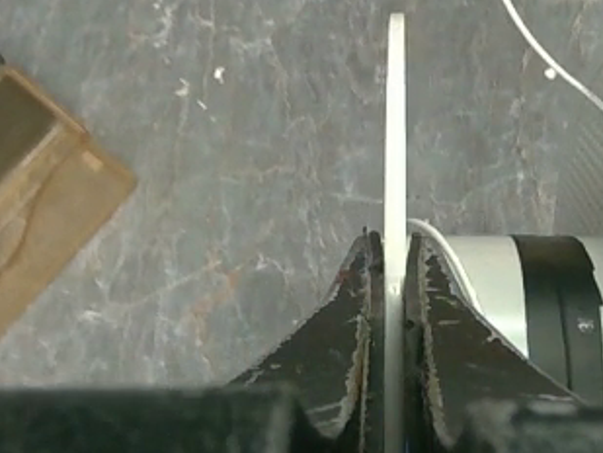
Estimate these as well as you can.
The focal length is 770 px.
<question>What's the camera depth reading for the surface at <461, 252>? In inches, please. Leave out the unit.</question>
<answer>7.8</answer>
<question>For this image, determine the depth of the surface at <397, 237>. In inches, please. Leave out the unit.</question>
<answer>5.0</answer>
<question>Quick sanity check: the surface at <596, 291> more than 20 inches out from the camera?</question>
<answer>no</answer>
<question>Please give distance of the surface at <397, 237> from the surface at <118, 24>. In inches, please. Leave out the unit.</question>
<answer>17.3</answer>
<question>How far from the surface at <201, 192> is the surface at <192, 200>? In inches, please. Leave out the unit.</question>
<answer>0.3</answer>
<question>Estimate depth: the surface at <201, 192>. In inches, please. Leave out the unit.</question>
<answer>18.1</answer>
<question>What's the distance to the surface at <118, 24> from the camera position? In inches, please. Leave out the unit.</question>
<answer>20.5</answer>
<question>I need to know if the surface at <192, 200> is closer than 8 inches to the camera.</question>
<answer>no</answer>
